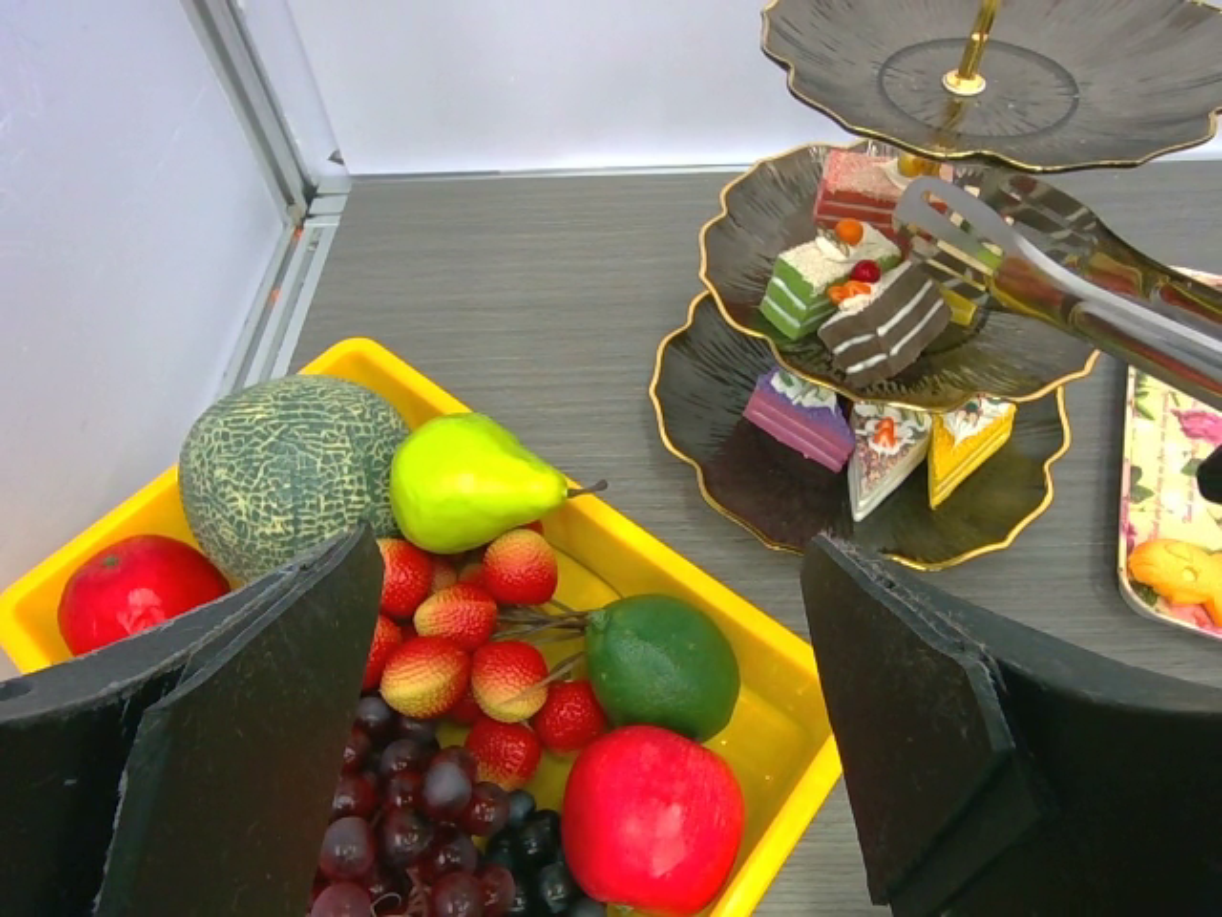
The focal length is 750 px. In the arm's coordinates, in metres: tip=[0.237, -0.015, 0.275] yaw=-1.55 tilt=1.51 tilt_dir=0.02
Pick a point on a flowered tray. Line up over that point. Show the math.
Flowered tray: pixel (1169, 524)
Spot straight below the gripper: (622, 782)
Gap right in the picture ≈ 0.321 m
Gap up in the picture ≈ 0.150 m
Picture right, in the arm's axes = (cos(yaw), sin(yaw)) = (cos(-1.55), sin(-1.55)) = (0.021, -1.000)
Picture up, in the arm's axes = (-sin(yaw), cos(yaw)) = (1.000, 0.021)
Move = gap right × picture right + gap up × picture up = 0.321 × (0.021, -1.000) + 0.150 × (1.000, 0.021) = (0.157, -0.318) m
Target = tip + move = (0.237, -0.015) + (0.157, -0.318) = (0.394, -0.333) m
Distance to move = √(0.157² + (-0.318)²) = 0.355 m
Lined up already (within 0.02 m)? 0.355 ≥ 0.02, so no
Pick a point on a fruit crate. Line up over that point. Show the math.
Fruit crate: pixel (778, 746)
Spot straight below the gripper: (622, 782)
Gap right in the picture ≈ 0.077 m
Gap up in the picture ≈ 0.031 m
Picture right, in the arm's axes = (cos(yaw), sin(yaw)) = (cos(-1.55), sin(-1.55)) = (0.021, -1.000)
Picture up, in the arm's axes = (-sin(yaw), cos(yaw)) = (1.000, 0.021)
Move = gap right × picture right + gap up × picture up = 0.077 × (0.021, -1.000) + 0.031 × (1.000, 0.021) = (0.033, -0.076) m
Target = tip + move = (0.237, -0.015) + (0.033, -0.076) = (0.270, -0.091) m
Distance to move = √(0.033² + (-0.076)²) = 0.083 m
Lined up already (within 0.02 m)? 0.083 ≥ 0.02, so no
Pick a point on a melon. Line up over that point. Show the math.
Melon: pixel (287, 459)
Spot straight below the gripper: (622, 782)
Gap right in the picture ≈ -0.153 m
Gap up in the picture ≈ 0.136 m
Picture right, in the arm's axes = (cos(yaw), sin(yaw)) = (cos(-1.55), sin(-1.55)) = (0.021, -1.000)
Picture up, in the arm's axes = (-sin(yaw), cos(yaw)) = (1.000, 0.021)
Move = gap right × picture right + gap up × picture up = -0.153 × (0.021, -1.000) + 0.136 × (1.000, 0.021) = (0.133, 0.156) m
Target = tip + move = (0.237, -0.015) + (0.133, 0.156) = (0.370, 0.141) m
Distance to move = √(0.133² + 0.156²) = 0.205 m
Lined up already (within 0.02 m)? 0.205 ≥ 0.02, so no
